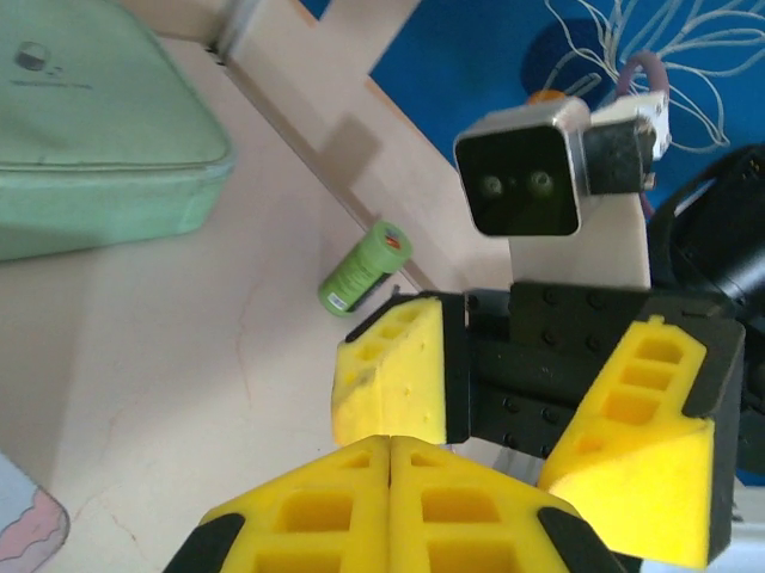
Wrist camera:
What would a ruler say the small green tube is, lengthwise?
11.6 cm
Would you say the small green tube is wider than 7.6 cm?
No
